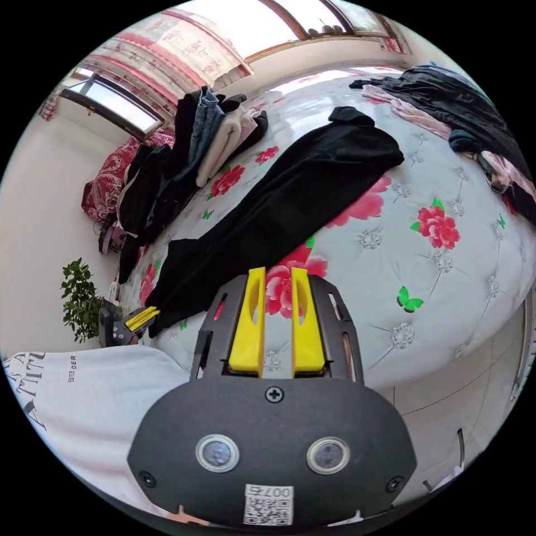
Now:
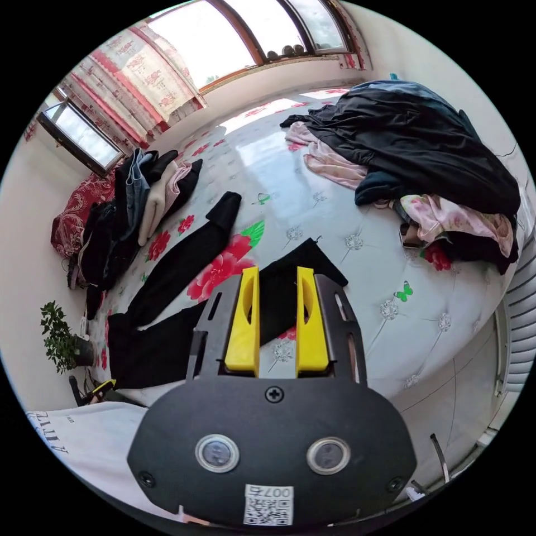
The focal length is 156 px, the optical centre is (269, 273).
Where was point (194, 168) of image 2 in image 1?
[263, 114]
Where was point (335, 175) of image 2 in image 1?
[427, 125]
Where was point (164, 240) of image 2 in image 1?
[235, 174]
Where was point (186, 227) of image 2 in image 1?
[268, 156]
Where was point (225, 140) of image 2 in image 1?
[286, 98]
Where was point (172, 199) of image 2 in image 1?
[248, 131]
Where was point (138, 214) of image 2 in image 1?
[203, 146]
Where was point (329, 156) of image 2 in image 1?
[416, 111]
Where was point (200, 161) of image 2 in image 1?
[264, 112]
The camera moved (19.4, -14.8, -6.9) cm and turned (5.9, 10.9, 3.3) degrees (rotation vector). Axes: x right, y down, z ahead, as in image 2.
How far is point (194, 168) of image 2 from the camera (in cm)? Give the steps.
Match in image 1: (263, 114)
Lens distortion: too large to triangulate
Depth by eye ~ 61.6 cm
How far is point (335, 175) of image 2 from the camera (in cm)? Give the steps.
Match in image 1: (427, 125)
Lens distortion: too large to triangulate
Depth by eye ~ 33.7 cm
